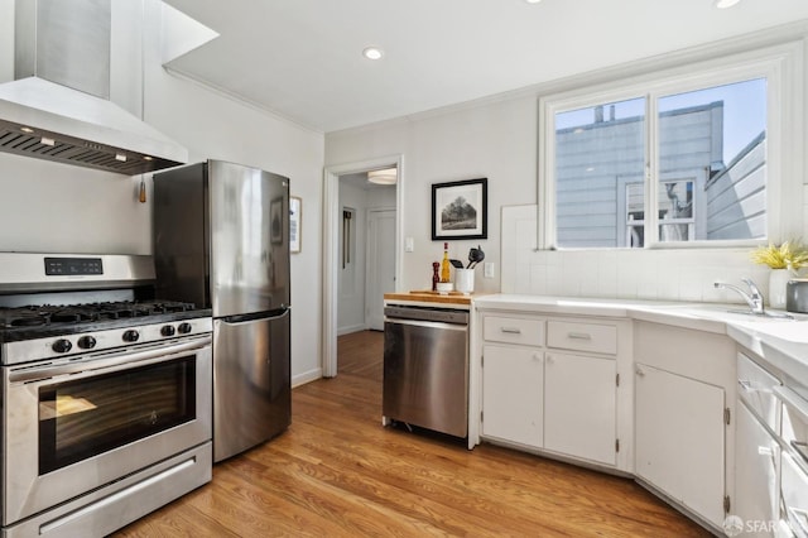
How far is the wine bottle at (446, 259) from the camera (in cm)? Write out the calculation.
Edges: (445, 241), (445, 283)
Actual span: about 32.2 cm
Span in the image = 283 - 241 = 42 px
Focal length: about 370 px
Distance = focal length * actual span / span in the image = 370 * 32.2 / 42 = 283.7 cm
